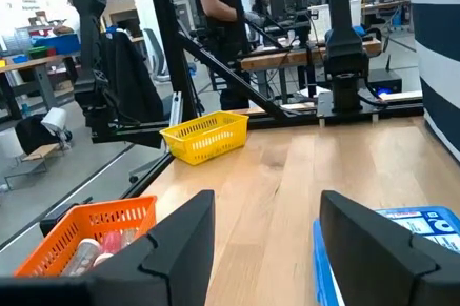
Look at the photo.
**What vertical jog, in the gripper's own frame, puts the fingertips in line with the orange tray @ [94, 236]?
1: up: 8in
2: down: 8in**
2

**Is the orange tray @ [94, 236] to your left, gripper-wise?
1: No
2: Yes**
2

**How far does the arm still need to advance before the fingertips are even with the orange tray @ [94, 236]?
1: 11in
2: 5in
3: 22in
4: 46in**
1

